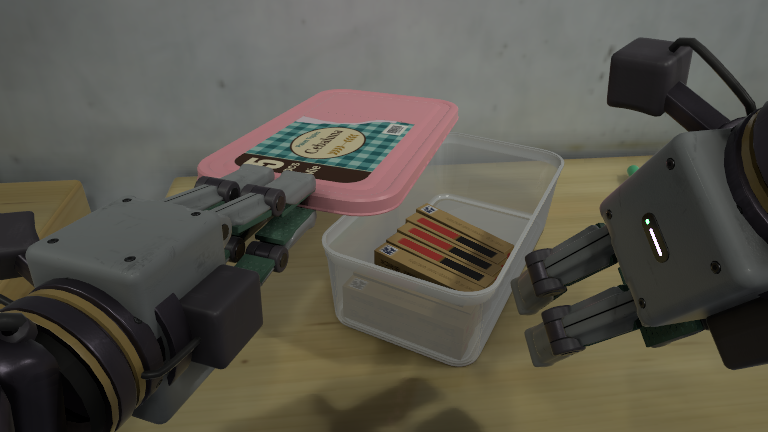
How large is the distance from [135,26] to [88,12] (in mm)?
49

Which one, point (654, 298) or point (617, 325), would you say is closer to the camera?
point (654, 298)

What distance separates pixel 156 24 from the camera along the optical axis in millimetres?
613

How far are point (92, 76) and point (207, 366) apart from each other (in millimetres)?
506

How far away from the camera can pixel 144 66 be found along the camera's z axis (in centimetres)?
63.6

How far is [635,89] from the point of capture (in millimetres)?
220

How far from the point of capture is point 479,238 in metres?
0.518

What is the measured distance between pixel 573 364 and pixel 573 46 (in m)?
0.415

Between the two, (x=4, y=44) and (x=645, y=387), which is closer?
(x=645, y=387)

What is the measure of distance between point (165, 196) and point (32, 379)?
577mm

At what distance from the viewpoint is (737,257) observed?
169mm

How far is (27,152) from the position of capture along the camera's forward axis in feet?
2.216

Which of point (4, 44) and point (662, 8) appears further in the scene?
point (662, 8)

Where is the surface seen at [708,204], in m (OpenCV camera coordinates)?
(0.104, -0.004, 0.177)

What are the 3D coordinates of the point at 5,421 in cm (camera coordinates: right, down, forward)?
(-10.8, 5.9, 15.8)

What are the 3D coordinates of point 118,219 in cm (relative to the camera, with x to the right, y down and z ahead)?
(-11.7, 0.2, 24.2)

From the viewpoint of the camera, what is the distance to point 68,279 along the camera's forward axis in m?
0.215

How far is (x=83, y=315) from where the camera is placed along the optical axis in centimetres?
20.1

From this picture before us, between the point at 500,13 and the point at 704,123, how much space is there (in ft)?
1.596

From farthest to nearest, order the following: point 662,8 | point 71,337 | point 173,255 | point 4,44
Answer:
point 662,8 > point 4,44 > point 173,255 > point 71,337

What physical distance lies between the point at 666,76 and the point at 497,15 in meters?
0.475

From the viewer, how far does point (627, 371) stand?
42.8 cm

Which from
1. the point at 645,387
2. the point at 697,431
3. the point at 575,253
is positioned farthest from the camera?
the point at 645,387
